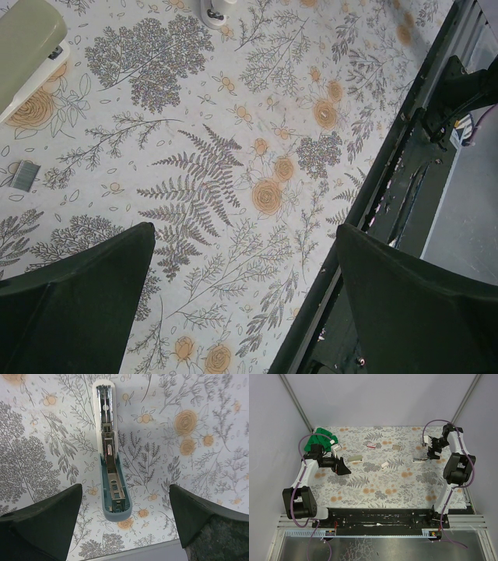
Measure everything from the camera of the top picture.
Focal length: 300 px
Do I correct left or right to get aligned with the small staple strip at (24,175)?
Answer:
Left.
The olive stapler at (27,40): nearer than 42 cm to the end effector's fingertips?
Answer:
yes
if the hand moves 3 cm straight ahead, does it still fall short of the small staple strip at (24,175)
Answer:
yes
